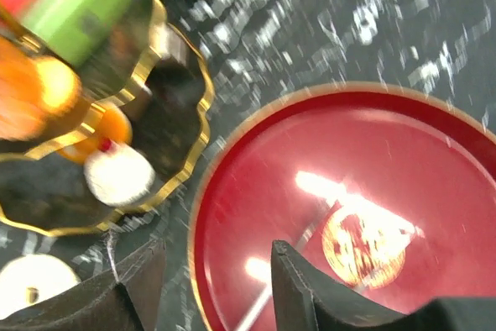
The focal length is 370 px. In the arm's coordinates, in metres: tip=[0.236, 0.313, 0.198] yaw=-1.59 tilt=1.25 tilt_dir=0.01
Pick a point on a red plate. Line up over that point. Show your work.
Red plate: pixel (440, 218)
Going straight down, the gripper lands at: (243, 301)
Gap right in the image ~ 0.179 m
Gap up in the image ~ 0.068 m
Image right, in the arm's axes = (cos(yaw), sin(yaw)) = (cos(-1.59), sin(-1.59)) = (-0.019, -1.000)
Image up, in the arm's axes = (-sin(yaw), cos(yaw)) = (1.000, -0.019)
Move = gap right * image right + gap up * image up = 0.179 * (-0.019, -1.000) + 0.068 * (1.000, -0.019) = (0.065, -0.180) m
New position = tip + move = (0.236, 0.313) + (0.065, -0.180) = (0.301, 0.133) m
Length of the move = sqrt(0.065**2 + (-0.180)**2) = 0.191 m
Already lined up (within 0.02 m)? 0.191 >= 0.02, so no
